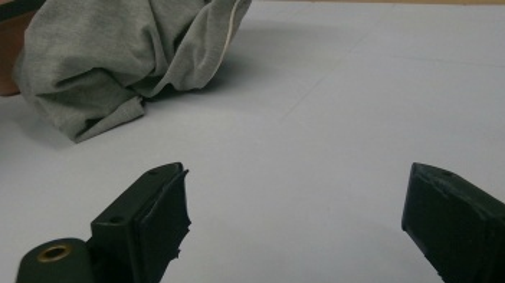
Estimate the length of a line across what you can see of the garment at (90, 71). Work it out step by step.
True size ≈ 18.6 cm
Edge pixels: (15, 71), (216, 71)
Size in the image = 216 - 15 = 201 px
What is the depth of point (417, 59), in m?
0.286
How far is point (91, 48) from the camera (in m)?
0.242
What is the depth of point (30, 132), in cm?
29.6
